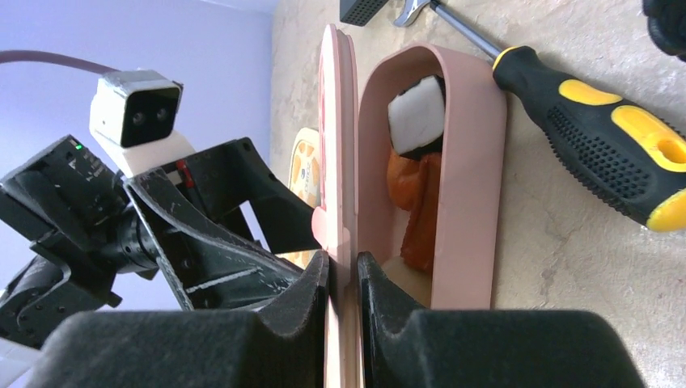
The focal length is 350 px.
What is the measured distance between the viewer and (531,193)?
0.550 feet

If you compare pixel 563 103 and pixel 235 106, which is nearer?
pixel 563 103

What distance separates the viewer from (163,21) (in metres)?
0.719

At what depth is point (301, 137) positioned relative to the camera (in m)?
0.348

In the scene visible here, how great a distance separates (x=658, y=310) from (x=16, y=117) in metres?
0.882

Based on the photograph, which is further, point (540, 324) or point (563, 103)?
point (563, 103)

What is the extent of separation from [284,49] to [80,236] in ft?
1.718

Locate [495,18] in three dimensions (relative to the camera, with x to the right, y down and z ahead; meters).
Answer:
(0.079, -0.097, 0.188)

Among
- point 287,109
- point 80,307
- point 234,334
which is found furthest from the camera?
point 287,109

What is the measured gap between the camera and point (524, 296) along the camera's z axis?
0.171 m

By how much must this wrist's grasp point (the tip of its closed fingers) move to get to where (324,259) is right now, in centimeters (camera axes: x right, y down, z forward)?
(-0.6, -0.5, -2.9)

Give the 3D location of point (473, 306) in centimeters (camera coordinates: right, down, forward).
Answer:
(6.5, 5.6, 18.2)

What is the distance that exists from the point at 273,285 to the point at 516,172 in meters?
0.148

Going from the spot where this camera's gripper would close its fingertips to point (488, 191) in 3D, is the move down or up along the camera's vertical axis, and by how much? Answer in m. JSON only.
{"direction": "up", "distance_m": 0.029}

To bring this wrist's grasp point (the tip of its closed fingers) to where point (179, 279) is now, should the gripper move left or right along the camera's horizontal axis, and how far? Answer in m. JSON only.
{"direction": "left", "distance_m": 0.102}

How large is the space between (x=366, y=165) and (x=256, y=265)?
3.87 inches

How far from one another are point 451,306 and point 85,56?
31.78 inches

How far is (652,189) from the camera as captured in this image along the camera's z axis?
0.099m

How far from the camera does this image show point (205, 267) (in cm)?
22.0

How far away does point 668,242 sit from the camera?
0.386 ft

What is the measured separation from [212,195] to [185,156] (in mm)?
37

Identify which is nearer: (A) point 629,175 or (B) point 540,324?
(B) point 540,324

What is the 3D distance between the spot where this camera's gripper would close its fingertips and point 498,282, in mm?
91

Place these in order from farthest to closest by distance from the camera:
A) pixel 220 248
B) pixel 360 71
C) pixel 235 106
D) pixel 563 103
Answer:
pixel 235 106 → pixel 360 71 → pixel 220 248 → pixel 563 103

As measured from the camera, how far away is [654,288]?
12.1 centimetres

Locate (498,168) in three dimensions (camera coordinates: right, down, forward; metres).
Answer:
(0.076, -0.015, 0.177)

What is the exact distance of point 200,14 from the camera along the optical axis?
2.454 ft
